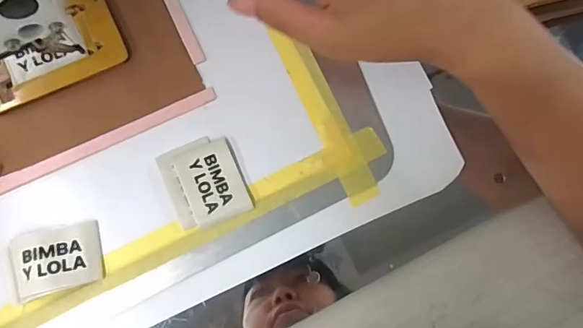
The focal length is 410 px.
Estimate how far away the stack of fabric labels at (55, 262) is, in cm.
28.1
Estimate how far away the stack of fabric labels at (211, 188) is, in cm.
29.8
